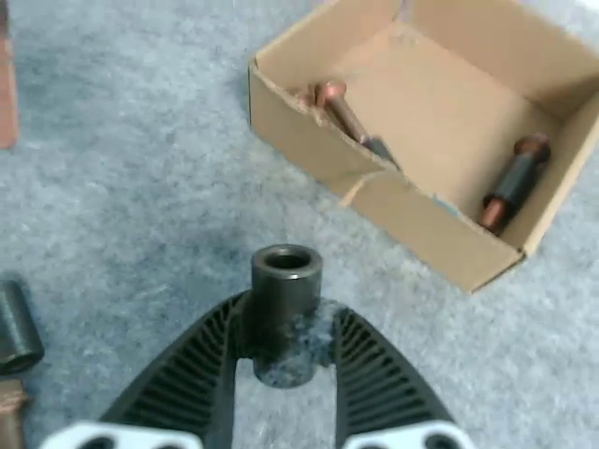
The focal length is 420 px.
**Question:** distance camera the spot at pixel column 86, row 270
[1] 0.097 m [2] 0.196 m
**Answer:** [2]

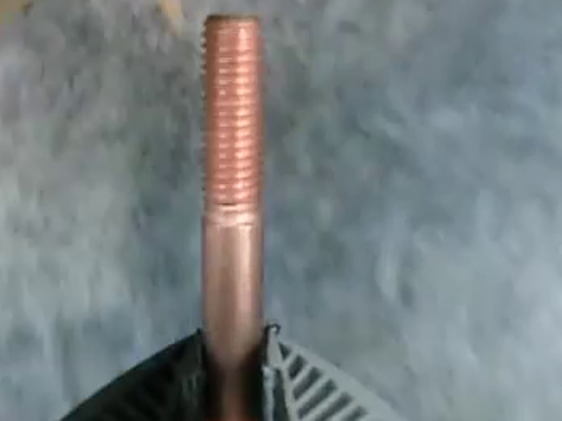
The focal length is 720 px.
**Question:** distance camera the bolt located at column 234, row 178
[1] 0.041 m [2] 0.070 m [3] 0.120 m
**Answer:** [3]

